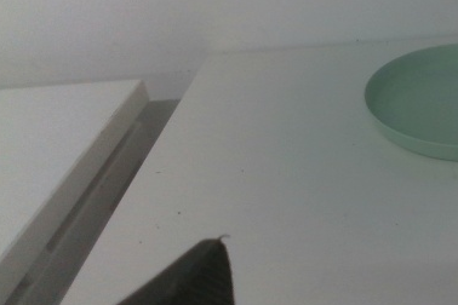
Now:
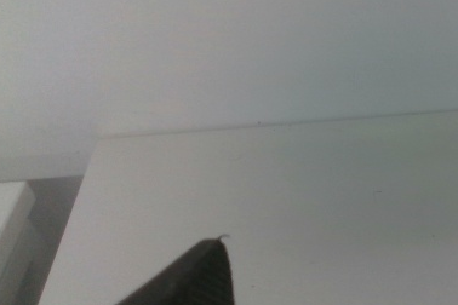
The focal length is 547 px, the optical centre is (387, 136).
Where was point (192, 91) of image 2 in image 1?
[290, 0]
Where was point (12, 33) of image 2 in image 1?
out of view
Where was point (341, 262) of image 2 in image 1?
[436, 125]
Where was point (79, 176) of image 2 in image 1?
[181, 96]
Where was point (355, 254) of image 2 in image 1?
[451, 120]
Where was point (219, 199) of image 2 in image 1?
[313, 87]
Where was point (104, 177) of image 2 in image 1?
[205, 75]
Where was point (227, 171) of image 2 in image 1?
[320, 69]
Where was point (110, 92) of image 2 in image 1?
[216, 0]
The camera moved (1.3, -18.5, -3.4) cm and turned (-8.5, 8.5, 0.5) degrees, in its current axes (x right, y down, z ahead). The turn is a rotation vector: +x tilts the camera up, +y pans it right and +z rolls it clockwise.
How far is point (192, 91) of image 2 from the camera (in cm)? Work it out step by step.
In image 1: (290, 0)
Lens distortion: small
With the camera's turn undone = (290, 0) rotated by (8.5, -8.5, -0.5) degrees = (194, -96)
Disparity in y = -96 - 91 = -187 px
Pixels from centre = -96 - 136 = -232 px
Depth = (focal length * move down - pixels from centre * move ahead) / disparity = (547 * (-18.5) - (-232) * (-3.4)) / (-187) = (-10119.5 - 788.8) / (-187) = -10908.3 / (-187) = 58.3 cm
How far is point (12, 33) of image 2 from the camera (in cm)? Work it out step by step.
In image 1: out of view, so can't triangulate
Depth ~ 51.3 cm
